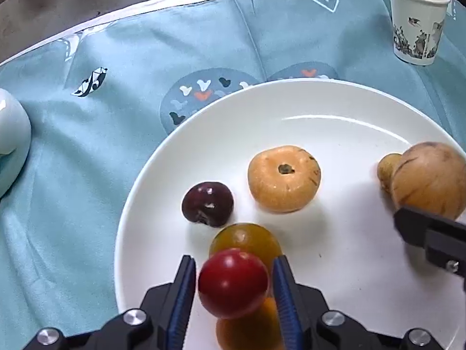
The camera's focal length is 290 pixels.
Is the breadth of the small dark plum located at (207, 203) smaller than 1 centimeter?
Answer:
no
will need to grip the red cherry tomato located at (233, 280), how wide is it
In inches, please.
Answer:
1.1 inches
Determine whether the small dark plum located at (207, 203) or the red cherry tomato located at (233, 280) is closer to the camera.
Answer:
the red cherry tomato
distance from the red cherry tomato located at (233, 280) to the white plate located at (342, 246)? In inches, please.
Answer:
4.0 inches
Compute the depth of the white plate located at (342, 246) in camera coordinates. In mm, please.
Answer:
176 millimeters
